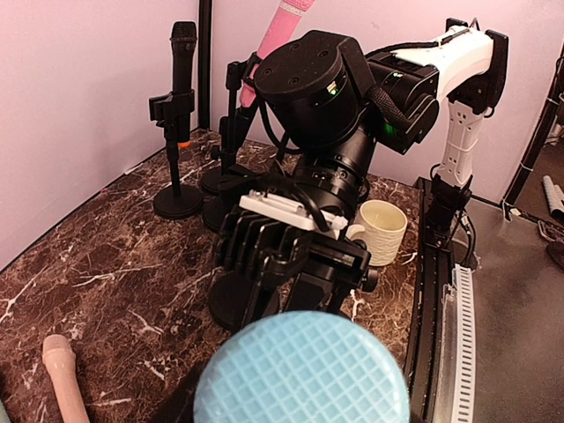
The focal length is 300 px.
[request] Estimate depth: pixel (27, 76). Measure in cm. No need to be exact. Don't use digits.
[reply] Thirty-nine centimetres
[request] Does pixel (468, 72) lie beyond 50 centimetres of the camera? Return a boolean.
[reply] False
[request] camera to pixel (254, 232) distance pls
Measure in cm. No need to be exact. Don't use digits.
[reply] Twelve centimetres
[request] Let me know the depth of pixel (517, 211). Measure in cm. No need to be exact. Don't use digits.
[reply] Seventy-two centimetres
